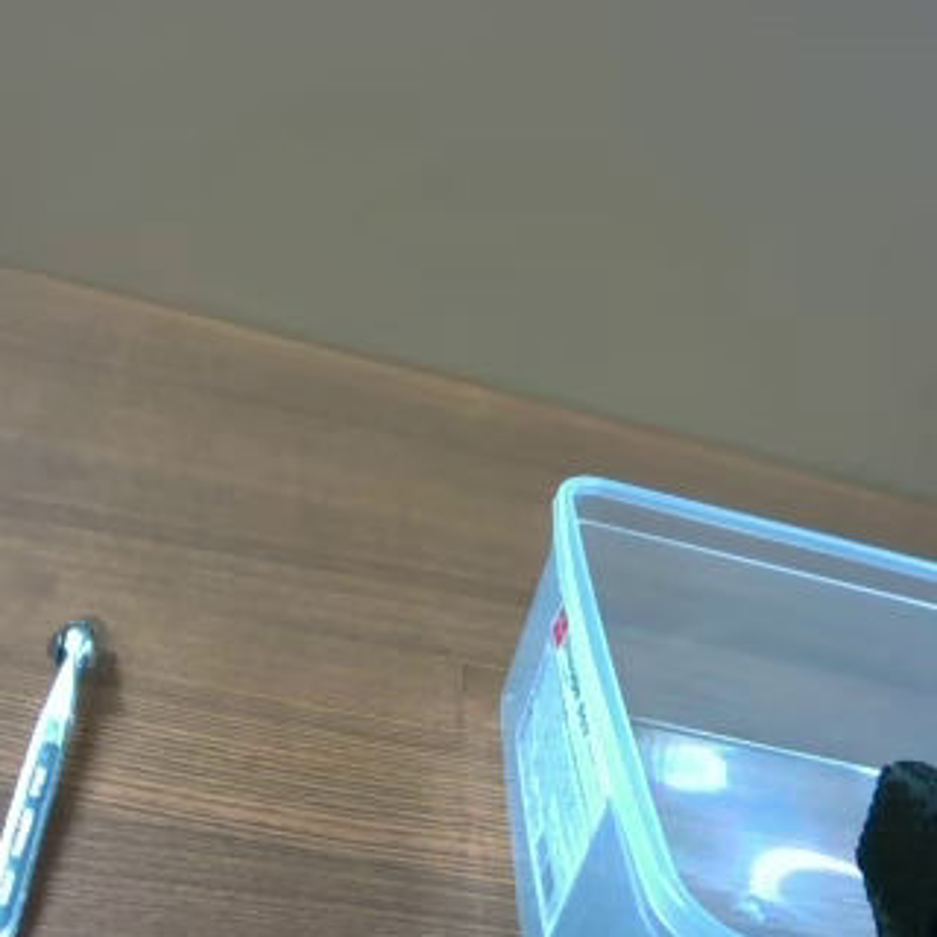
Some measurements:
**Question:** Facing the same way as the lens, would the container at pixel 756,657 be off to your left or right?
**Answer:** Right

**Question:** Hand placement for shoving the wrench at pixel 74,645 toward the gripper: right or left side of it, from the camera's view?
**Answer:** Left

